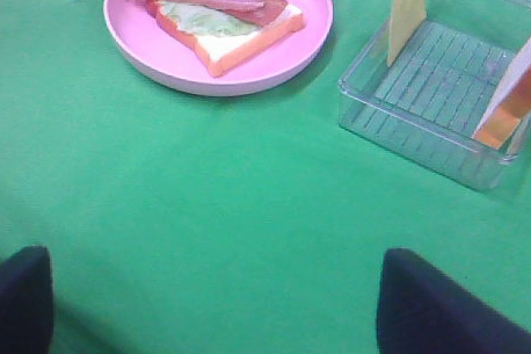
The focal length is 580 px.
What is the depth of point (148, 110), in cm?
47.0
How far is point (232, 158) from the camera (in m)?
0.439
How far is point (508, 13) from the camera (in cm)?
55.3
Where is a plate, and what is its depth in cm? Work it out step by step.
Pixel: (164, 59)
Endpoints: (106, 17), (332, 17)
Apparent size = 332 − 106 = 226 px
True size ≈ 20.0 cm
Distance = focal length × true size / apparent size = 580 × 20.0 / 226 = 51.3 cm
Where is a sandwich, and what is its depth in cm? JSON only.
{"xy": [212, 2], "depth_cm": 51.5}
